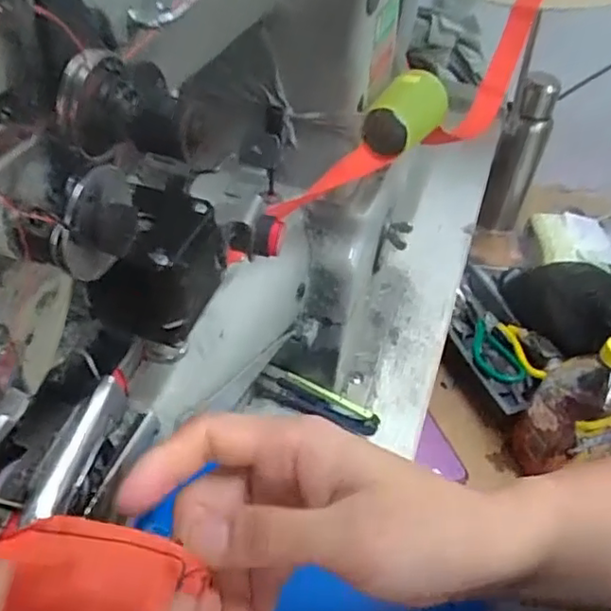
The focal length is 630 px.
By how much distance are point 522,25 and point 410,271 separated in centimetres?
26.5

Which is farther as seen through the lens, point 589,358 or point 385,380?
point 589,358

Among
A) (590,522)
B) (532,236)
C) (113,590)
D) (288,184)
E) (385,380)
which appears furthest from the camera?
(532,236)

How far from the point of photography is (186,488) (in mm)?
255

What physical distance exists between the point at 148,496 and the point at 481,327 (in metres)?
0.705

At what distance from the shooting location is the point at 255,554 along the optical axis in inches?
8.60

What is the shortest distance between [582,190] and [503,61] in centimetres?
79.1

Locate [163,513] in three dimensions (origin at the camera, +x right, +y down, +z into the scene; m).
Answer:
(-0.055, 0.080, 0.243)

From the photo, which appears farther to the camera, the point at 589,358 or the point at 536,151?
the point at 536,151

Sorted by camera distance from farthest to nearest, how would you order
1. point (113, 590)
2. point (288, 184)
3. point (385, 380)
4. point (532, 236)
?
point (532, 236)
point (385, 380)
point (288, 184)
point (113, 590)

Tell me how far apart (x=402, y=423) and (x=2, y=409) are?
1.234 feet

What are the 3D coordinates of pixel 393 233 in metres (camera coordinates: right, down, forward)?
(0.068, -0.056, 0.484)

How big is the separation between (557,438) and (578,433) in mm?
22

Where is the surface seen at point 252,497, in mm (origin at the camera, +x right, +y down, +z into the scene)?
(-22, 78, 254)

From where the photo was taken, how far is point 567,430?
2.230ft

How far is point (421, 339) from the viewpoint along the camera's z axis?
1.900 feet

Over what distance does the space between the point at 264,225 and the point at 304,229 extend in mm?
149

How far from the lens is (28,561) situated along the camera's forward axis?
219 mm

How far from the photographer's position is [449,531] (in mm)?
237

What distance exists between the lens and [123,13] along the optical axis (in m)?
0.150

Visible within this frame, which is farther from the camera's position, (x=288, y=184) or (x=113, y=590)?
(x=288, y=184)

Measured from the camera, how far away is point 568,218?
1.070m

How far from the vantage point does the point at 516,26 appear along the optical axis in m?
0.613
